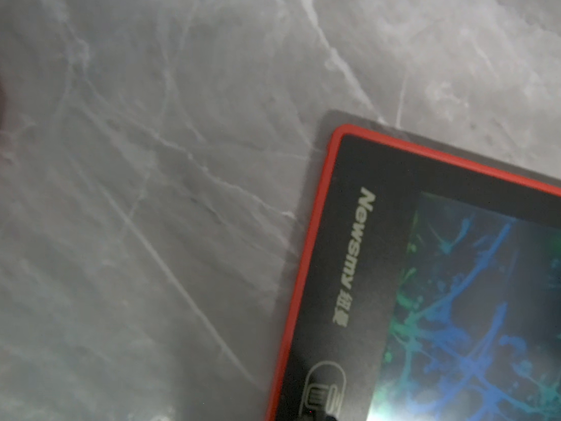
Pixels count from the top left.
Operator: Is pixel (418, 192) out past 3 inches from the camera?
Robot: Yep.
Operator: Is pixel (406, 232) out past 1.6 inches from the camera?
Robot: Yep.
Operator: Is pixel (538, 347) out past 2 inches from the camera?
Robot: Yep.
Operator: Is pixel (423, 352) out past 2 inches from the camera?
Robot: Yep.
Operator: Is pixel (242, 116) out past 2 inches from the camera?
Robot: Yep.
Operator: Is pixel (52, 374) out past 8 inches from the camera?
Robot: Nope.
